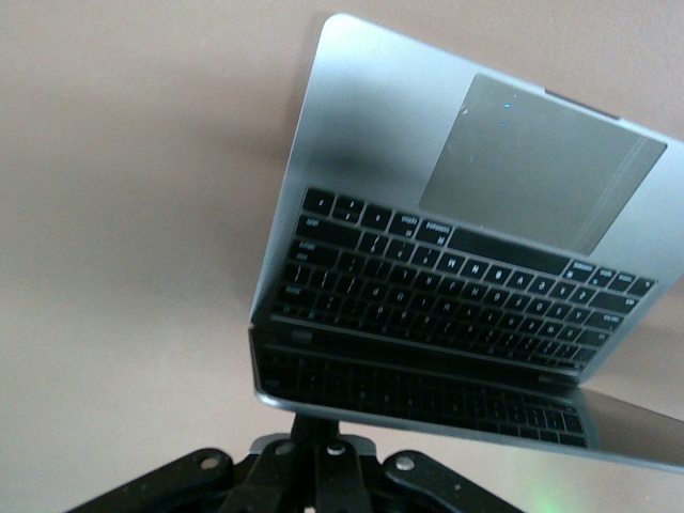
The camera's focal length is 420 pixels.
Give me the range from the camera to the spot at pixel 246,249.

10.8 in

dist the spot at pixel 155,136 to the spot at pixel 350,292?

6.1 in

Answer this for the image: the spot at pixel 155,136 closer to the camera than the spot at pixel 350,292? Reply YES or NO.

YES

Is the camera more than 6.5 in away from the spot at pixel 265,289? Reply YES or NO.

YES

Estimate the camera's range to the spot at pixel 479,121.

9.2 in

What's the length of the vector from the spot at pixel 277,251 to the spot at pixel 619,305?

10.5 in

